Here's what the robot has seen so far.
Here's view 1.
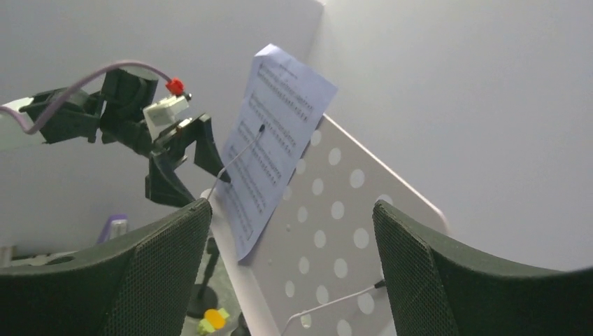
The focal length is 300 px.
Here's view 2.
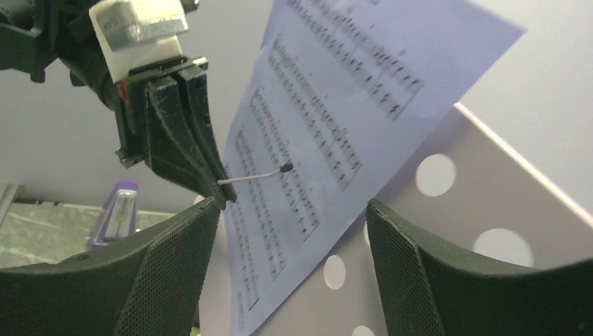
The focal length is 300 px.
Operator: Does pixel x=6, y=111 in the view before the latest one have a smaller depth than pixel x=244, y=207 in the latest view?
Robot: No
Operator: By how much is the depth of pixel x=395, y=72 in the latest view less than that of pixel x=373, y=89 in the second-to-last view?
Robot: 25.8 in
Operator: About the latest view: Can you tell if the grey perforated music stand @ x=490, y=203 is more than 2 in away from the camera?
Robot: Yes
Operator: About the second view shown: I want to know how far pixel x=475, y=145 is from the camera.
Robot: 5.3 in
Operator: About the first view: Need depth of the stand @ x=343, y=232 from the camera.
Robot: 12.8 in
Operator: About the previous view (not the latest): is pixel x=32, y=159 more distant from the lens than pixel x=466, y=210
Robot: Yes
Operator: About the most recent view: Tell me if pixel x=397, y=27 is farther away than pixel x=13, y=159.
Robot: No
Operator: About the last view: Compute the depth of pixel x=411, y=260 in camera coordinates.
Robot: 3.4 in
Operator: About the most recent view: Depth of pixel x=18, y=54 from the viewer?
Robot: 9.5 in
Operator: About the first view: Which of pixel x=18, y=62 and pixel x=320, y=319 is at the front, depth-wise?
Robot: Pixel x=320, y=319
